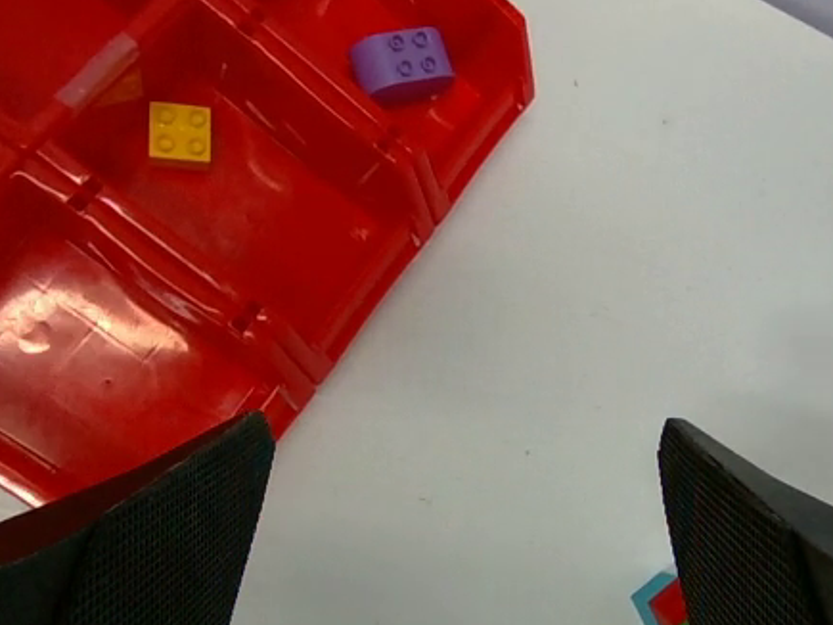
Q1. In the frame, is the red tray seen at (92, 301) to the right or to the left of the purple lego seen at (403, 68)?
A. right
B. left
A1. B.

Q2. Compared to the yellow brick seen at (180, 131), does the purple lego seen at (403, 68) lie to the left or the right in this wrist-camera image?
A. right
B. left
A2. A.

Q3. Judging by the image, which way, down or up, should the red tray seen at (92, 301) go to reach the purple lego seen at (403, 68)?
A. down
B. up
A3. B.

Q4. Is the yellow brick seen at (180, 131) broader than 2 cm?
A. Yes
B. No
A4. A.

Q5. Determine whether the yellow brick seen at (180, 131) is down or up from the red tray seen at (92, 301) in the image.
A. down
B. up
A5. B.

